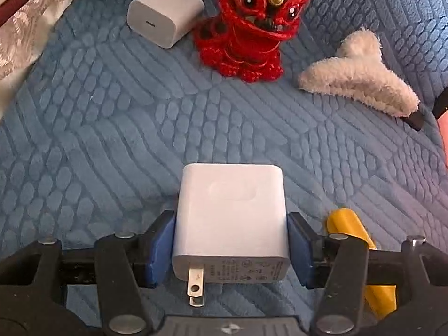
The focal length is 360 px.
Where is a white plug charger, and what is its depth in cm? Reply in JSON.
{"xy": [230, 220], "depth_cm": 14.0}
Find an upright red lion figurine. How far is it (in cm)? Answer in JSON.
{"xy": [256, 30], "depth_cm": 22.2}
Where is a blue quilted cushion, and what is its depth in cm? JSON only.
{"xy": [92, 134], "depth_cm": 19.1}
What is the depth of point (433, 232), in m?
0.25
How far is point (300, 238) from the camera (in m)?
0.12
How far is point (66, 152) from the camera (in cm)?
17.9
